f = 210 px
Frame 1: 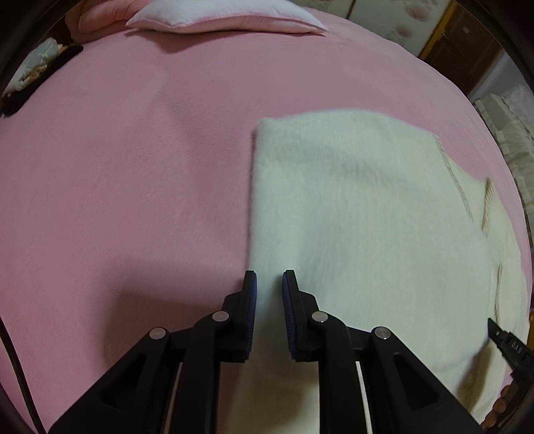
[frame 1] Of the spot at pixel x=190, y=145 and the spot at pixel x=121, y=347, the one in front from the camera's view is the spot at pixel x=121, y=347.
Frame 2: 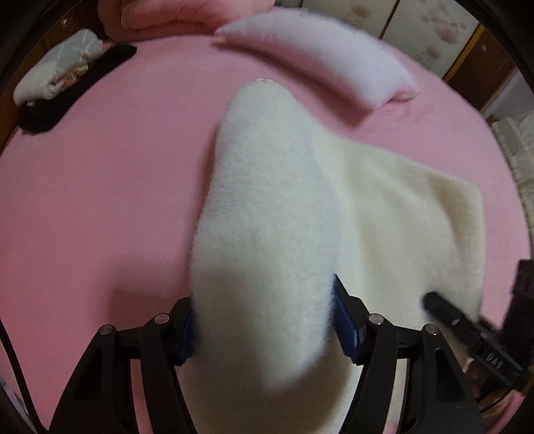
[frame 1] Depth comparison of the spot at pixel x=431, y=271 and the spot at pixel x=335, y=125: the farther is the spot at pixel x=335, y=125.
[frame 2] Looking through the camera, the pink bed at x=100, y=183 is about 16 centimeters away.
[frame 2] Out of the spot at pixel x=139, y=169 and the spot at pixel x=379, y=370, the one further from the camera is the spot at pixel x=139, y=169.
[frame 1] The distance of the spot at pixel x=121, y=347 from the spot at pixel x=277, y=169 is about 18 centimeters.
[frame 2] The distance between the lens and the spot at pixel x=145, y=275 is 14 centimeters.
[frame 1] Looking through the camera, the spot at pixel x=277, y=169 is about 16 centimeters away.
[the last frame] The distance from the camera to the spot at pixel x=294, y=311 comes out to 9 centimeters.
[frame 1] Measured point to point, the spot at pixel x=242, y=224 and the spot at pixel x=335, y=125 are 14 centimeters apart.
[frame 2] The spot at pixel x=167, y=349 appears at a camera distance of 6 centimeters.
